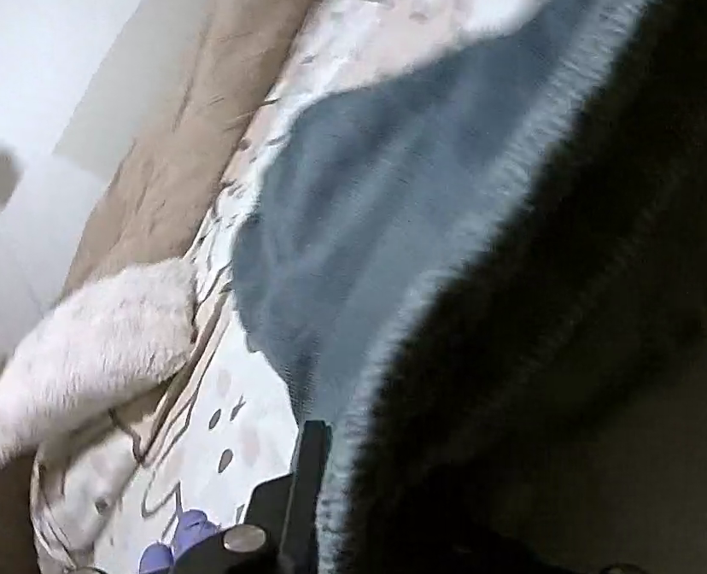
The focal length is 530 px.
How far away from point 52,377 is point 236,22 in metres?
0.783

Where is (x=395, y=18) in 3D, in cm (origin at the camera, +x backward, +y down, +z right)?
(-55.8, -31.5, 5.0)

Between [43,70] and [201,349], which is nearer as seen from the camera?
[201,349]

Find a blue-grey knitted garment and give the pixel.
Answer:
(438,196)

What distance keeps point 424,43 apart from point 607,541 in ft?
1.410

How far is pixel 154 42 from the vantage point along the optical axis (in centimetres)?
116.3

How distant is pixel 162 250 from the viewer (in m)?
0.957

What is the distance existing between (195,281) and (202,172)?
24.9 centimetres

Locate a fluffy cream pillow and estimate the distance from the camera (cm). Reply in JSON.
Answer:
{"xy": [96, 349], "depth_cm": 62.1}

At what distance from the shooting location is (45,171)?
1.116 m

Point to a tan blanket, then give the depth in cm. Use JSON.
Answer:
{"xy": [216, 60], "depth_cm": 98.6}

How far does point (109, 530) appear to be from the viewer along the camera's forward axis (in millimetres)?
599

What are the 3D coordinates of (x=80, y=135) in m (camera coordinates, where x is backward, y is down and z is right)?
(-1.136, -0.379, -0.672)

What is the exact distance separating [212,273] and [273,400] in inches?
17.90

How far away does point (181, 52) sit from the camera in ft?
3.920

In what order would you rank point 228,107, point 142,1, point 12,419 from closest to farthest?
point 12,419
point 228,107
point 142,1

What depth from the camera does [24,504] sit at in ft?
2.336

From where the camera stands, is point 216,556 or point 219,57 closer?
point 216,556

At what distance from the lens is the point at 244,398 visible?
17.24 inches

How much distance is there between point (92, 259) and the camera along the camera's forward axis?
1068 millimetres
